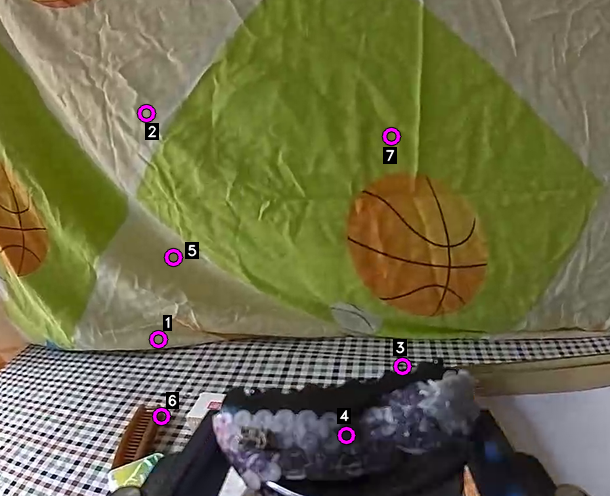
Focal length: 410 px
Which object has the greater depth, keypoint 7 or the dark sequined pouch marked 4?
Keypoint 7.
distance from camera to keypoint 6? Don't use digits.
Fourteen inches.
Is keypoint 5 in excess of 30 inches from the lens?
No.
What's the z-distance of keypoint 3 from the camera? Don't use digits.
Seventeen inches.
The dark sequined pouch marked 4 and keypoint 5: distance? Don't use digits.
Sixteen inches.
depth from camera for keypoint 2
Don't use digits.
Fifteen inches.
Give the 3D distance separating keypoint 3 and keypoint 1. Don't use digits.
Twelve inches.
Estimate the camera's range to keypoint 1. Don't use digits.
Nineteen inches.
